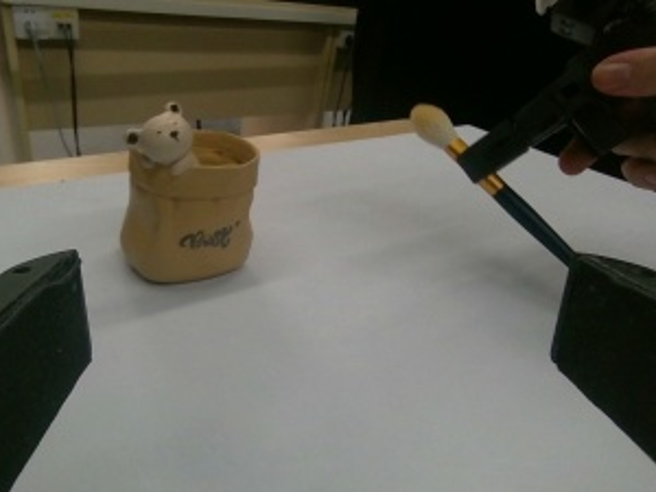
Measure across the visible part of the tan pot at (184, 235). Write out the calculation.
Actual size ≈ 9.9 cm
Edge pixels: (183, 281), (195, 133)
Size in pixels = √((195 - 183)² + (281 - 133)²) = 148 px
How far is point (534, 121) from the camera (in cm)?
28.3
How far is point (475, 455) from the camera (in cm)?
21.4
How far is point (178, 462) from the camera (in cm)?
19.5
